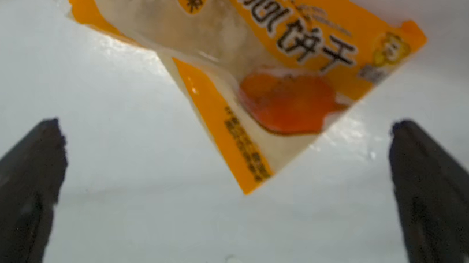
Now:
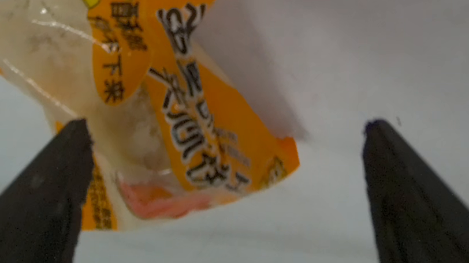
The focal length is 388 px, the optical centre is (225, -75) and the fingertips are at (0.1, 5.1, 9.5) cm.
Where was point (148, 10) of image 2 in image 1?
out of view
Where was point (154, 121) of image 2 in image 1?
[234, 12]
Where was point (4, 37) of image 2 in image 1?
[109, 0]
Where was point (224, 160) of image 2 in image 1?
[311, 24]
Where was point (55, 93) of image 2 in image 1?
[154, 31]
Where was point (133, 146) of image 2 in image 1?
[226, 43]
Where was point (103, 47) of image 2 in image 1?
out of view
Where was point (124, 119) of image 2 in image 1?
[211, 23]
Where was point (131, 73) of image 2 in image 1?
out of view
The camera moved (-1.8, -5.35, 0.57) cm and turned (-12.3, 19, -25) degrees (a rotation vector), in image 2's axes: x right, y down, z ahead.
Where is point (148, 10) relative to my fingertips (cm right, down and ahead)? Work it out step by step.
Match in image 1: out of view, so can't triangulate
Depth by eye ≈ 8.8 cm
Right of the camera = (x - centre x) * depth / focal length = (148 - 225) * 8.8 / 388 = -1.7 cm
Down from the camera = (y - centre y) * depth / focal length = (10 - (-75)) * 8.8 / 388 = 1.9 cm
Offset = (right, down, depth) - fingertips = (-1.7, 1.9, 8.8) - (0.1, 5.1, 9.5) = (-1.8, -3.2, -0.7) cm
If I closed now, would that point be between the fingertips? no
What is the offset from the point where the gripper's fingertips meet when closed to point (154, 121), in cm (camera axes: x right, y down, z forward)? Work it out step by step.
Match in image 1: (234, 12)
Lens distortion: small
With the camera's turn undone = (234, 12) rotated by (12.3, -19, 25) degrees = (85, -101)
Disparity in y = -101 - 121 = -222 px
Pixels from centre = -101 - (-75) = -26 px
Depth = (focal length * move down - pixels from centre * move ahead) / disparity = (388 * (-5.35) - (-26) * 0.57) / (-222) = (-2075.8 - (-14.82)) / (-222) = -2060.98 / (-222) = 9.3 cm
Right of the camera ≈ -1.7 cm
Down from the camera ≈ 4.4 cm
Offset = (right, down, depth) - fingertips = (-1.7, 4.4, 9.3) - (0.1, 5.1, 9.5) = (-1.8, -0.7, -0.2) cm
If I closed now, would that point be between the fingertips? yes
